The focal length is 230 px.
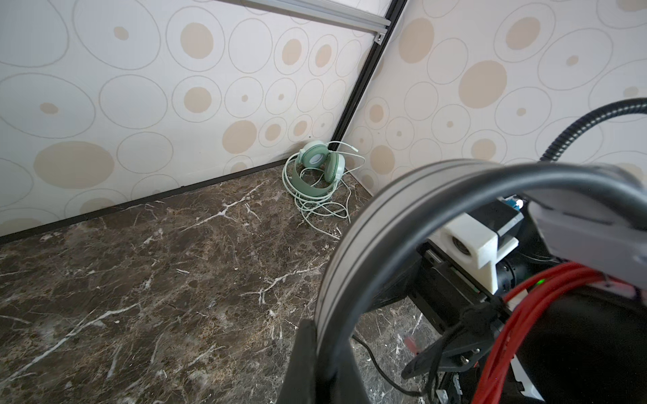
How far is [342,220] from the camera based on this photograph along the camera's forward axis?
719 millimetres

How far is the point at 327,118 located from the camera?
0.843m

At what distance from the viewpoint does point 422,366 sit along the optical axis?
0.614 ft

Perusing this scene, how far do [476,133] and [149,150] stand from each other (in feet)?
2.697

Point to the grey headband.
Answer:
[368, 224]

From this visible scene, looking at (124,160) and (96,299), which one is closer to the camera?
(96,299)

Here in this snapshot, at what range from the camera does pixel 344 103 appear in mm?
845

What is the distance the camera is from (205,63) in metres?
0.453

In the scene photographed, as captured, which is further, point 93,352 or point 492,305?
point 93,352

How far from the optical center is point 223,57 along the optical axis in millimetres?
467

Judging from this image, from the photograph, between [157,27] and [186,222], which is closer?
[157,27]

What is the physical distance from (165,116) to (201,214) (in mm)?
218

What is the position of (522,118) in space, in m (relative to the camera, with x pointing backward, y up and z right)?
(-0.553, 0.192, 0.493)

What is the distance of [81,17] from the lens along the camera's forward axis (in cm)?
31.1

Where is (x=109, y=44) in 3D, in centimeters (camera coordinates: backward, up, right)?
(-34.7, 22.6, -32.4)

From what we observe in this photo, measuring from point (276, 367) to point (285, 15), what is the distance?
670 millimetres

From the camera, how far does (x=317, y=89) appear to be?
707mm

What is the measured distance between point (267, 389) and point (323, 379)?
1.435ft
